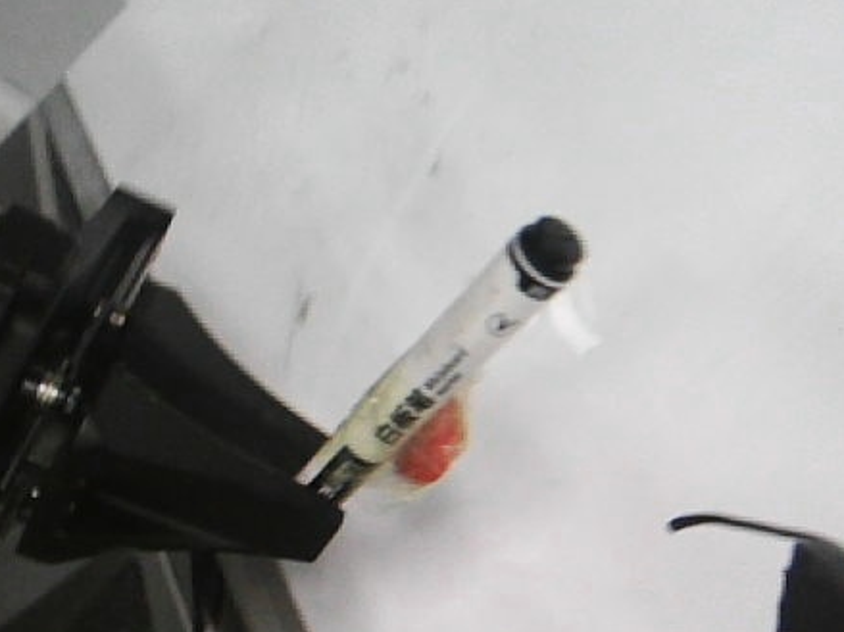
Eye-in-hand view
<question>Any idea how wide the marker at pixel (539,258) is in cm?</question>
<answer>1.4 cm.</answer>
